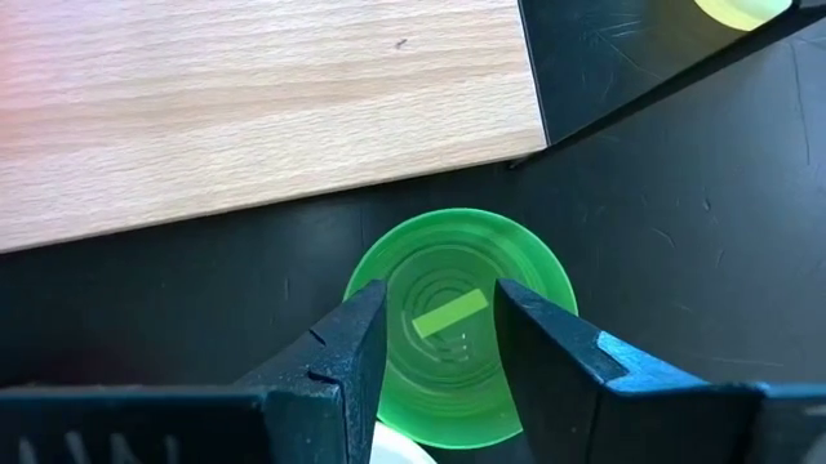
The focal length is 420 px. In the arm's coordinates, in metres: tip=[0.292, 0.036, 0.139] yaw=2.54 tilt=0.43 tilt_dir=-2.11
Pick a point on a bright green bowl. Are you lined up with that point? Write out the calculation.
Bright green bowl: at (460, 321)
Spot straight below the gripper: (437, 279)
Error right in the image ≈ 0.013 m
Error up in the image ≈ -0.024 m
Image right, in the arm's axes = (cos(yaw), sin(yaw)) = (cos(2.54), sin(2.54)) = (-0.824, 0.566)
Image up, in the arm's axes = (-sin(yaw), cos(yaw)) = (-0.566, -0.824)
Move = error right × image right + error up × image up = 0.013 × (-0.824, 0.566) + (-0.024) × (-0.566, -0.824) = (0.003, 0.027) m
Goal = tip + move = (0.292, 0.036) + (0.003, 0.027) = (0.295, 0.063) m
Distance to move = √(0.003² + 0.027²) = 0.027 m
Lined up (within 0.02 m)? 0.027 ≥ 0.02, so no
